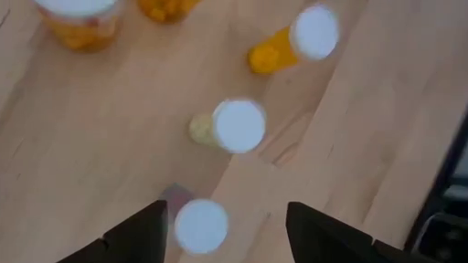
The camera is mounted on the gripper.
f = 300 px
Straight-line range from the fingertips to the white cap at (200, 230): 4.1 centimeters.
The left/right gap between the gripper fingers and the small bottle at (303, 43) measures 4.1 centimeters to the right.
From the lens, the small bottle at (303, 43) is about 15.3 centimeters away.
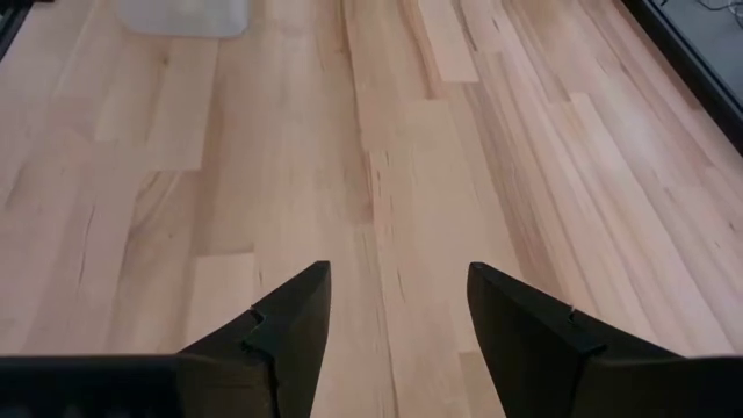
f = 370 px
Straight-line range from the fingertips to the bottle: 41.0 centimeters.
